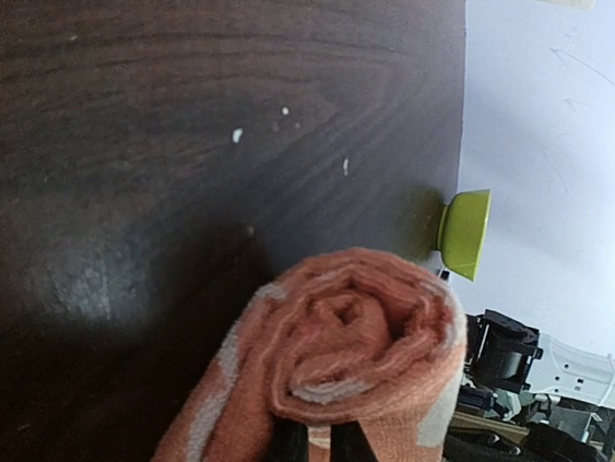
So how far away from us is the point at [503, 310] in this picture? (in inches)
approx. 23.6 inches

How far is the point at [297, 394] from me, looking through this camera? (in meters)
approx. 0.080 meters

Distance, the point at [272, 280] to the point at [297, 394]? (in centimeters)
approx. 4.1 centimeters

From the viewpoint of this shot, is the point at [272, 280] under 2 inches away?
no

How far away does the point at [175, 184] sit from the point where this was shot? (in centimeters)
approx. 7.2 centimeters

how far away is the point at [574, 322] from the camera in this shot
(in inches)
approx. 21.3 inches

